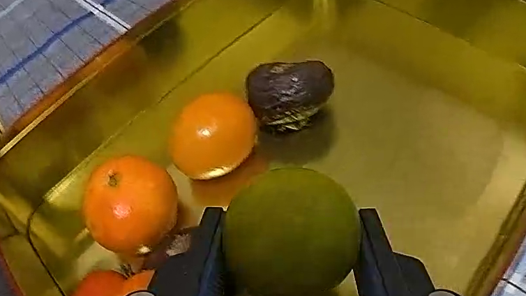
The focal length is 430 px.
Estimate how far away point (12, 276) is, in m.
0.110
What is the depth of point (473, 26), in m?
0.216
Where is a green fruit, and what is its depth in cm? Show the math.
Location: (289, 227)
Opposite edges: (222, 237), (359, 237)
Apparent span = 359 − 222 = 137 px
Actual span ≈ 3.4 cm
Depth = focal length × actual span ÷ apparent span = 430 × 3.4 ÷ 137 = 10.7 cm
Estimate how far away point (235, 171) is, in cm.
18.9
